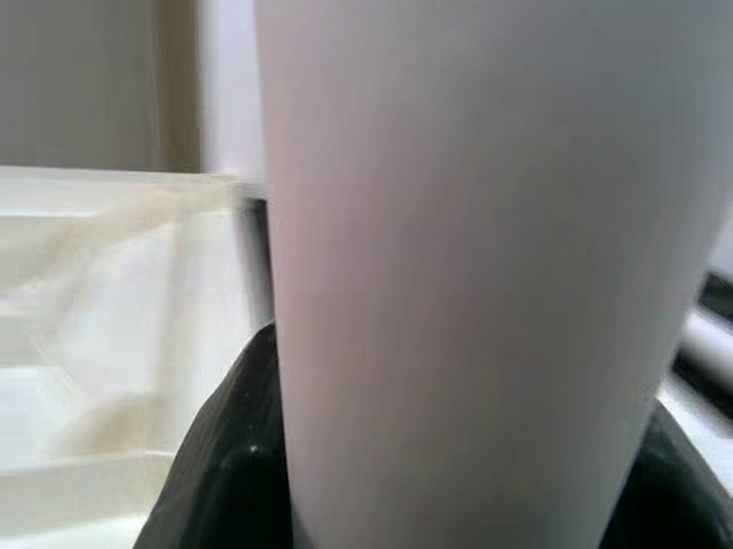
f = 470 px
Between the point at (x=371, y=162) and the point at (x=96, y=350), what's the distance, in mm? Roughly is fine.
261 mm.
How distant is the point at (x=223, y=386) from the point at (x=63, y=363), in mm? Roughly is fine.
221 mm.
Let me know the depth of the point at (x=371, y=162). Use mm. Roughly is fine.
45 mm.
